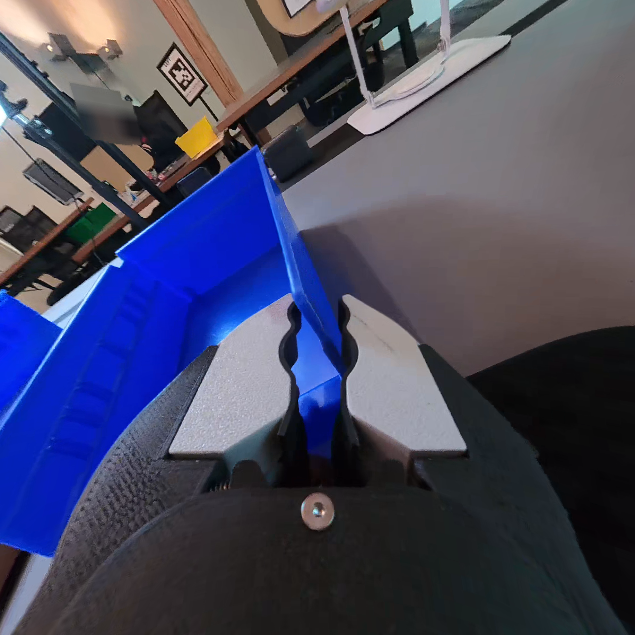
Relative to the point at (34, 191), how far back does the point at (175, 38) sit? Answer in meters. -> 0.69 meters.
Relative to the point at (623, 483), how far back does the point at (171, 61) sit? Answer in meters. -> 2.08 meters.
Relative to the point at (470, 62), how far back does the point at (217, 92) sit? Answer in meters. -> 1.75 meters.
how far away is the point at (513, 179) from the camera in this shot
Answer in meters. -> 0.22 meters.
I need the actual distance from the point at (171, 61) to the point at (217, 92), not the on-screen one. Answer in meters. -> 0.44 meters.
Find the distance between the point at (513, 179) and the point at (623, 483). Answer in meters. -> 0.22 meters.
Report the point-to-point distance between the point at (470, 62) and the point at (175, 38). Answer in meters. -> 6.61 meters.
